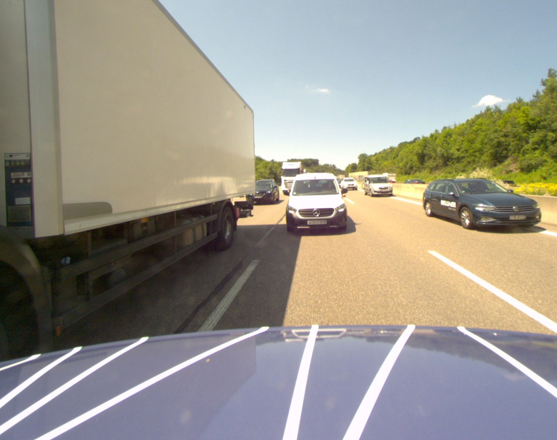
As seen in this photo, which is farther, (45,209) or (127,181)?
(127,181)

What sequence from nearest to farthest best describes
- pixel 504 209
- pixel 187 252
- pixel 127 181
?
pixel 127 181
pixel 187 252
pixel 504 209

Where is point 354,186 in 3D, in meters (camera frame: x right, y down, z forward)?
(10.11, -4.43, 35.92)

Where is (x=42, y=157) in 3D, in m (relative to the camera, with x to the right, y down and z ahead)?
(-1.70, -0.48, 2.30)

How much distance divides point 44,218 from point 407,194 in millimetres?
21399

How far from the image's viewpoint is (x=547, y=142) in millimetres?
37592

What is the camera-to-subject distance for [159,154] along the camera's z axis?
3.80 metres

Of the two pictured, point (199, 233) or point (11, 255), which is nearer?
point (11, 255)

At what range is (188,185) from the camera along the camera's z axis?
15.5 ft

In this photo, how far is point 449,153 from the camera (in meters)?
68.4

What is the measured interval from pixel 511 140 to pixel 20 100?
212ft

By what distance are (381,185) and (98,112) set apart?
848 inches

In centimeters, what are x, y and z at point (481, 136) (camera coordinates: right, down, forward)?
(4710, -1908, 5816)

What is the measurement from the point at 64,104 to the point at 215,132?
3.55 metres

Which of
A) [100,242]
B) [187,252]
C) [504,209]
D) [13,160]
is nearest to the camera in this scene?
[13,160]

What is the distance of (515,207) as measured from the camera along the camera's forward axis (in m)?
7.00

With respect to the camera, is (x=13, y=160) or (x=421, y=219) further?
(x=421, y=219)

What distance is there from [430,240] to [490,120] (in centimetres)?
6716

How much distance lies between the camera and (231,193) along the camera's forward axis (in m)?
6.96

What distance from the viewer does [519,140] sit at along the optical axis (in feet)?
136

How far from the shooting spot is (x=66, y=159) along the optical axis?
8.23 ft

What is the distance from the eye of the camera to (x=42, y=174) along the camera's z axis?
7.55 feet

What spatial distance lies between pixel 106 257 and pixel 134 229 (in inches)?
14.7
